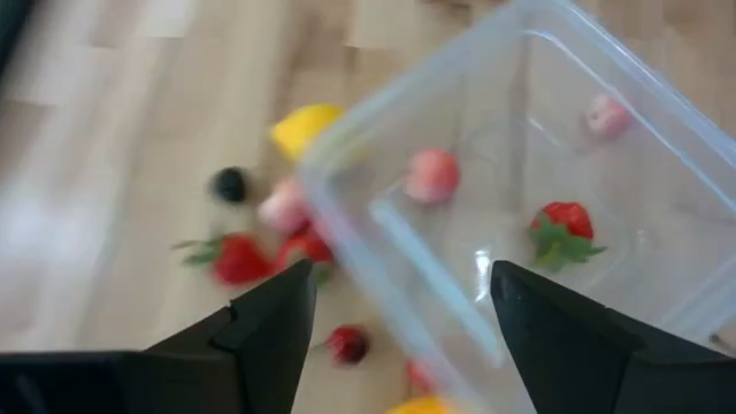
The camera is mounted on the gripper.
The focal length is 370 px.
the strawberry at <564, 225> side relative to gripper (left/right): Right
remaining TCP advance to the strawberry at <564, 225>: 9.1 cm
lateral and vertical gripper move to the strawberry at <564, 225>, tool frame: 9.5 cm right, then 2.2 cm down
